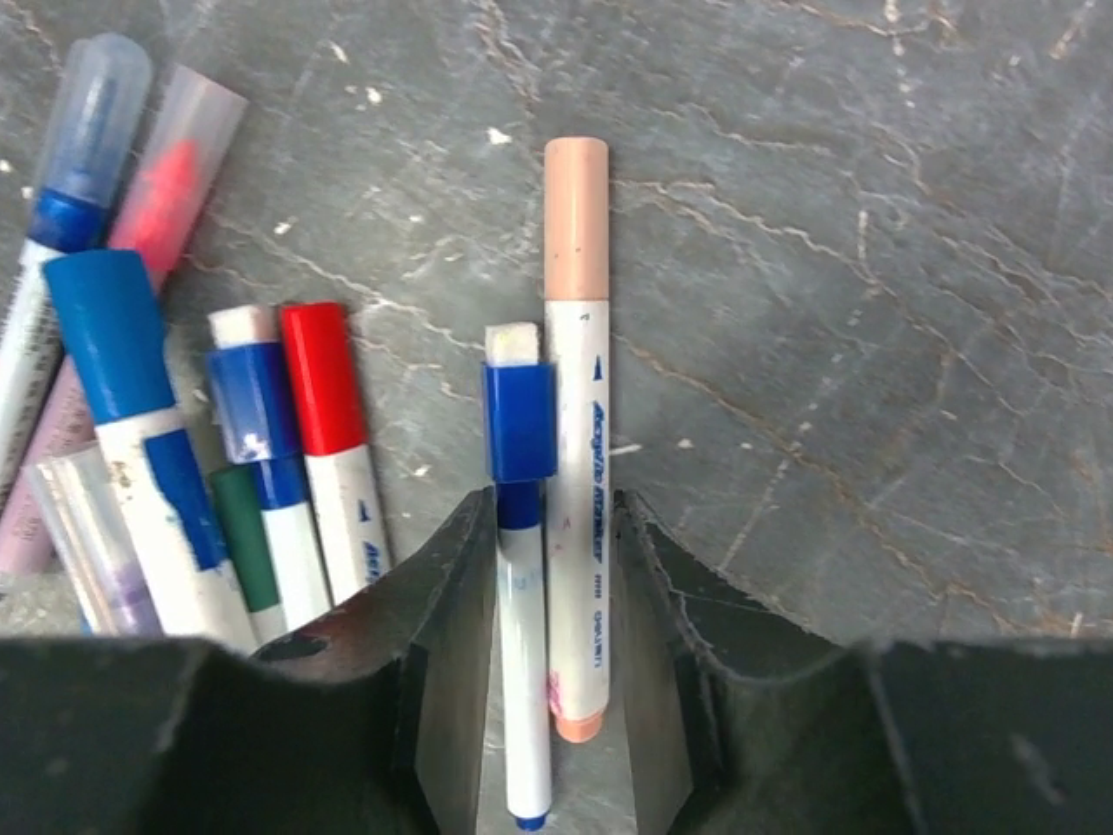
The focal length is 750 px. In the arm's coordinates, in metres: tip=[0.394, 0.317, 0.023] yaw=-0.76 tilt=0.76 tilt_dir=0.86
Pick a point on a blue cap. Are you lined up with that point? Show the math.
Blue cap: pixel (108, 313)
Spot straight below the gripper: (556, 500)
Offset right in the picture ~ -0.081 m
Offset up in the picture ~ 0.037 m
Picture right, in the arm's axes = (cos(yaw), sin(yaw)) = (cos(-0.76), sin(-0.76)) = (0.725, -0.689)
Picture up, in the arm's axes = (-sin(yaw), cos(yaw)) = (0.689, 0.725)
Move = offset right * picture right + offset up * picture up = -0.081 * (0.725, -0.689) + 0.037 * (0.689, 0.725) = (-0.033, 0.083) m
New position = tip + move = (0.394, 0.317) + (-0.033, 0.083) = (0.361, 0.400) m
Distance to move = sqrt((-0.033)**2 + 0.083**2) = 0.089 m
Lined up (within 0.02 m)? 0.089 >= 0.02, so no
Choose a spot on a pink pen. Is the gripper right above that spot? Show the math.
Pink pen: pixel (200, 112)
Spot straight below the gripper: (556, 500)
Offset right in the picture ~ -0.068 m
Offset up in the picture ~ 0.076 m
Picture right, in the arm's axes = (cos(yaw), sin(yaw)) = (cos(-0.76), sin(-0.76)) = (0.725, -0.689)
Picture up, in the arm's axes = (-sin(yaw), cos(yaw)) = (0.689, 0.725)
Move = offset right * picture right + offset up * picture up = -0.068 * (0.725, -0.689) + 0.076 * (0.689, 0.725) = (0.003, 0.102) m
New position = tip + move = (0.394, 0.317) + (0.003, 0.102) = (0.397, 0.419) m
Distance to move = sqrt(0.003**2 + 0.102**2) = 0.102 m
Lined up (within 0.02 m)? 0.102 >= 0.02, so no
